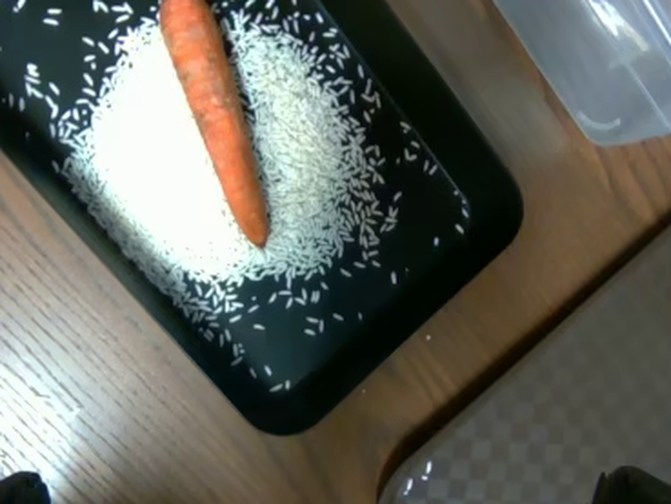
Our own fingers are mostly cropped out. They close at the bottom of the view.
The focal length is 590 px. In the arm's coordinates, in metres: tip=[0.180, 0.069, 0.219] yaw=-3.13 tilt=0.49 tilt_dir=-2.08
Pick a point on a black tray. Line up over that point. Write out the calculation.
Black tray: pixel (455, 184)
Spot straight below the gripper: (208, 341)
Error right in the image ~ 0.139 m
Error up in the image ~ 0.089 m
Image right, in the arm's axes = (cos(yaw), sin(yaw)) = (cos(-3.13), sin(-3.13)) = (-1.000, -0.012)
Image up, in the arm's axes = (-sin(yaw), cos(yaw)) = (0.012, -1.000)
Move = error right * image right + error up * image up = 0.139 * (-1.000, -0.012) + 0.089 * (0.012, -1.000) = (-0.138, -0.091) m
Target = tip + move = (0.180, 0.069) + (-0.138, -0.091) = (0.042, -0.022) m
Length of the move = sqrt((-0.138)**2 + (-0.091)**2) = 0.165 m
Lined up to begin with (within 0.02 m)? 0.165 >= 0.02, so no
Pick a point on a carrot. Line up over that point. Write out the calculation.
Carrot: pixel (190, 26)
Spot straight below the gripper: (208, 341)
Error right in the image ~ -0.012 m
Error up in the image ~ 0.153 m
Image right, in the arm's axes = (cos(yaw), sin(yaw)) = (cos(-3.13), sin(-3.13)) = (-1.000, -0.012)
Image up, in the arm's axes = (-sin(yaw), cos(yaw)) = (0.012, -1.000)
Move = error right * image right + error up * image up = -0.012 * (-1.000, -0.012) + 0.153 * (0.012, -1.000) = (0.014, -0.153) m
Target = tip + move = (0.180, 0.069) + (0.014, -0.153) = (0.194, -0.084) m
Length of the move = sqrt(0.014**2 + (-0.153)**2) = 0.154 m
Lined up to begin with (within 0.02 m)? 0.154 >= 0.02, so no
